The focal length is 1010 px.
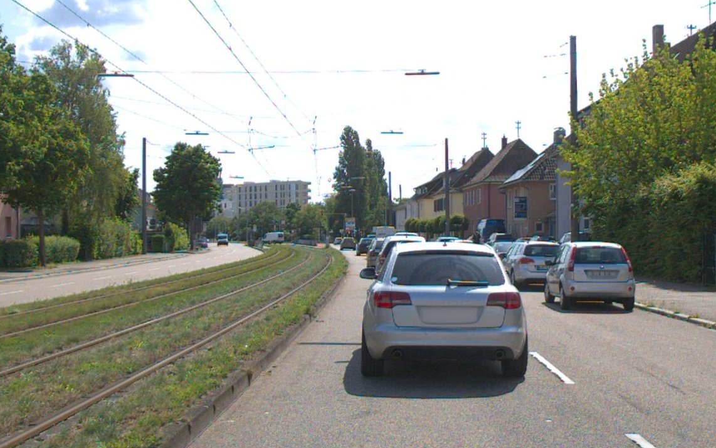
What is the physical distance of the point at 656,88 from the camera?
38.4 m

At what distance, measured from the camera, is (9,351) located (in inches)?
501

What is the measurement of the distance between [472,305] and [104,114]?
227 feet

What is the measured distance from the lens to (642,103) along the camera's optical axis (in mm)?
44068

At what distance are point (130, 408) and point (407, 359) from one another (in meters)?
3.46

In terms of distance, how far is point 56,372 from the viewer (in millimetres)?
10781

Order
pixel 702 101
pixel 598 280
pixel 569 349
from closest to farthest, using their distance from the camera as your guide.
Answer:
pixel 569 349
pixel 598 280
pixel 702 101

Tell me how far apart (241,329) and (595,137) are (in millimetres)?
27194

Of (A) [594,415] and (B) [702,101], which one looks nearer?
(A) [594,415]

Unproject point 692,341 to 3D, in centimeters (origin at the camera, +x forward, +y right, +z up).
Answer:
(1515, 511, -172)

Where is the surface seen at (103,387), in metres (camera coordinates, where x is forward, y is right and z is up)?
(9.66, -2.38, -1.46)

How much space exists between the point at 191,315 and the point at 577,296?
9205mm

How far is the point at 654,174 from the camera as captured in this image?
39.8 metres

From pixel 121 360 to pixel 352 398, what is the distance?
3.35m

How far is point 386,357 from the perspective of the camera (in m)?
10.2

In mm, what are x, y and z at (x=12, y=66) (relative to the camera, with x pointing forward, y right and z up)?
(48410, -16026, 6957)

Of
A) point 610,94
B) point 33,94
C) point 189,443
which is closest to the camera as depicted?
point 189,443

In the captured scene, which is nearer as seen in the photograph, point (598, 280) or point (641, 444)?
point (641, 444)

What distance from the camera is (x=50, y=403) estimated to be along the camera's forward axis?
8.80 m

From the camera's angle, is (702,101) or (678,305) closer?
(678,305)

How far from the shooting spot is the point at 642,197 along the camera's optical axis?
36.9m

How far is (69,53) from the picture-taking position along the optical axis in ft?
250

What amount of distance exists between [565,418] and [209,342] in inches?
251
